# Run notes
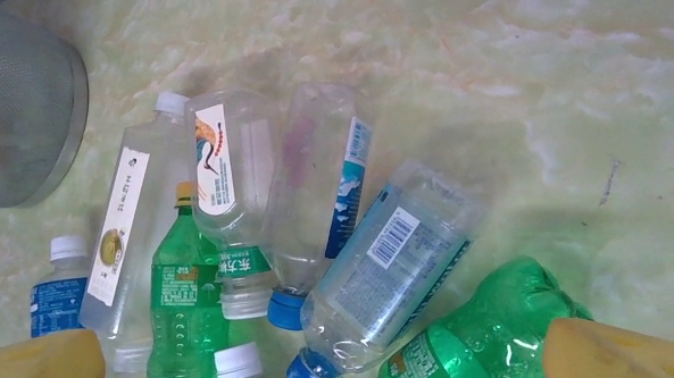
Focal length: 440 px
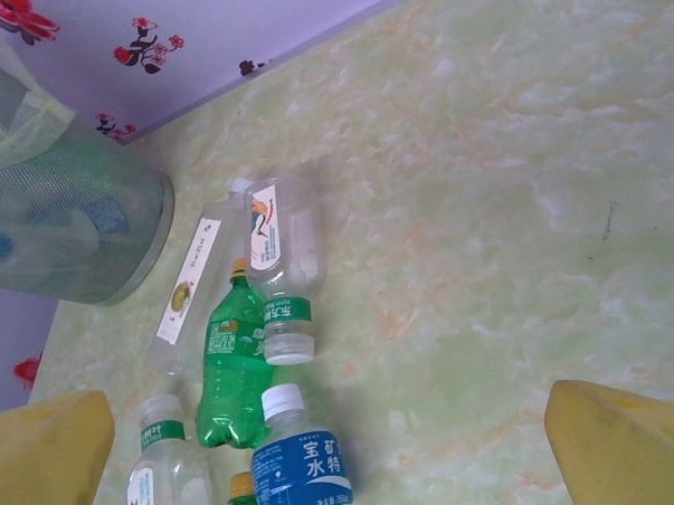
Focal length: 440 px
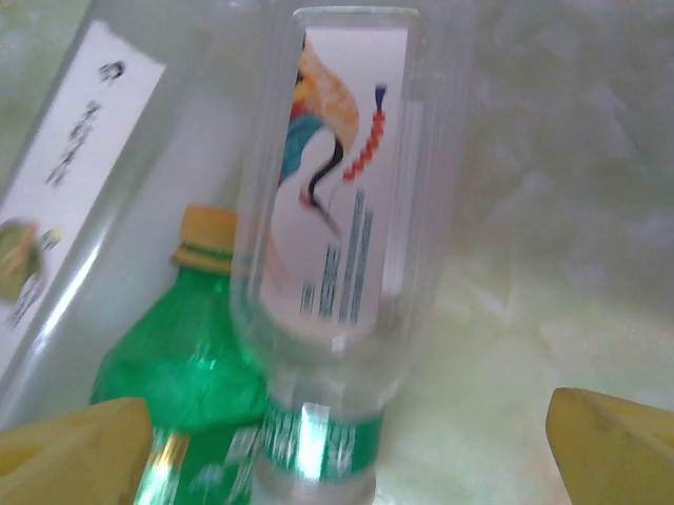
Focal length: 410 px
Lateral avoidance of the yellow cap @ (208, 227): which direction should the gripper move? right
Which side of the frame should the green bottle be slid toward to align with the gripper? right
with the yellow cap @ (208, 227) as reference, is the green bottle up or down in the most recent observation down
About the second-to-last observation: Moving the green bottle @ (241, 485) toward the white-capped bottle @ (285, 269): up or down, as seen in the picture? up
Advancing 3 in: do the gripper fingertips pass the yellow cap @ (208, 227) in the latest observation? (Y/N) Y
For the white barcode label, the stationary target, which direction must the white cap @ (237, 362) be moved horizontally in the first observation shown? right
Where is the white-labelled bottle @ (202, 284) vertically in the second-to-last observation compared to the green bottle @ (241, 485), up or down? up
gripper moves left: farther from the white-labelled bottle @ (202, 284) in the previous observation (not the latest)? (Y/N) N
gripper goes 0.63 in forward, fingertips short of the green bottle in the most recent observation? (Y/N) Y
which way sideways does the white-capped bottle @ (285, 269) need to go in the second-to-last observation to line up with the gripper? right
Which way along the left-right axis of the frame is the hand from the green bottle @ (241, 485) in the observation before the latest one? right
